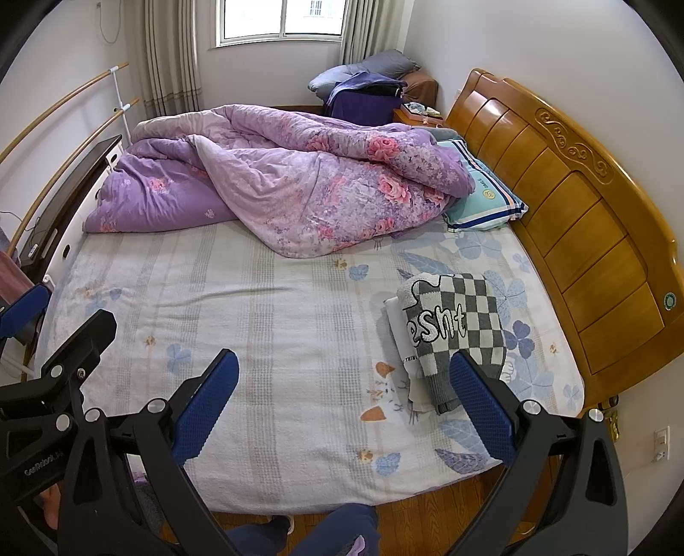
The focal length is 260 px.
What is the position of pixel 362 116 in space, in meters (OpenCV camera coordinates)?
(0.172, -1.267, 1.803)

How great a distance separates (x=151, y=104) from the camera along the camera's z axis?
1.987m

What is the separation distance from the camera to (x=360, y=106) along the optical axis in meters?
1.747

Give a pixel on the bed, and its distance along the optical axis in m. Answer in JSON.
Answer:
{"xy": [256, 299], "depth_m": 0.725}

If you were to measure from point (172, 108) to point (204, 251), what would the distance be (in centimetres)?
276.5

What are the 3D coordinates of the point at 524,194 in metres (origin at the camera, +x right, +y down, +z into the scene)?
(0.816, -0.368, 0.923)

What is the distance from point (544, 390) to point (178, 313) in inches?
46.21

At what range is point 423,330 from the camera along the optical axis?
56.5 centimetres

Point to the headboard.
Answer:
[589,213]

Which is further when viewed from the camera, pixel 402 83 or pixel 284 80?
pixel 284 80

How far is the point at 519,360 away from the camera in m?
0.672

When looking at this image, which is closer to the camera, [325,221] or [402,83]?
[325,221]

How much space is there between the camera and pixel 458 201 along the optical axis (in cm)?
98.5

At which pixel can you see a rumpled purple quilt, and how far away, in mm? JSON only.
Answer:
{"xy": [290, 183], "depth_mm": 838}

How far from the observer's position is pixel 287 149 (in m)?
1.015

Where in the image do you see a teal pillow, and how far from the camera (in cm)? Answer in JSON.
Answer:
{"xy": [487, 200], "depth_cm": 96.6}

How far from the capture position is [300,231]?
81.8 cm

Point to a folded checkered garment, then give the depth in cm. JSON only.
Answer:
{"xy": [462, 329], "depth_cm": 59.6}

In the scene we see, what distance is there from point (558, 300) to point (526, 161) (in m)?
0.619

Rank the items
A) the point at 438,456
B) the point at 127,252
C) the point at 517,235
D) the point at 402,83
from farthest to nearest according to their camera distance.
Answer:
the point at 402,83, the point at 517,235, the point at 127,252, the point at 438,456

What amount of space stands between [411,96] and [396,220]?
1.666 m

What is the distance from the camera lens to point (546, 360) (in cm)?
66.8
